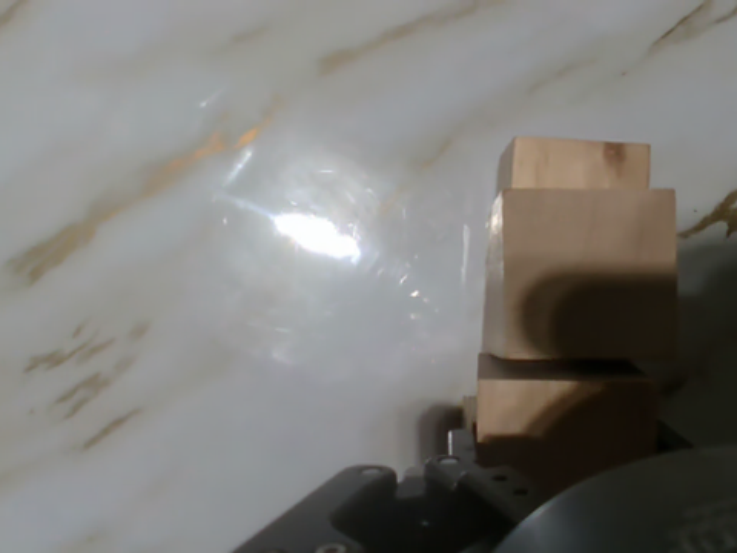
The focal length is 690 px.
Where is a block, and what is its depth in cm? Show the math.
Pixel: (581, 243)
Opposite edges: (579, 191), (579, 358)
Span in pixels = 358 - 191 = 167 px
Real span ≈ 4.6 cm
Distance = focal length · real span / span in pixels = 690 · 4.6 / 167 = 19.0 cm
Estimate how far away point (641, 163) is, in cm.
24.4
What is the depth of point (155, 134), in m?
0.287
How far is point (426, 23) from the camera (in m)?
0.289
